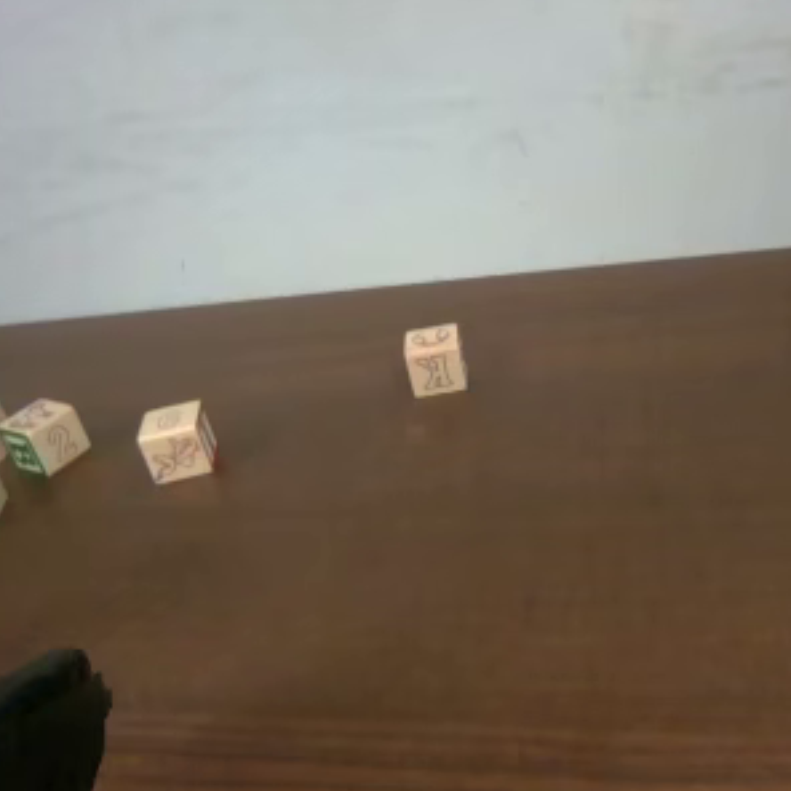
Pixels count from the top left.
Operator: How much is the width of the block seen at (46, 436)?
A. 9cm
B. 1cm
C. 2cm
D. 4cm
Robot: D. 4cm
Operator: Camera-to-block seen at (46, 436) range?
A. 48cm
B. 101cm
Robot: A. 48cm
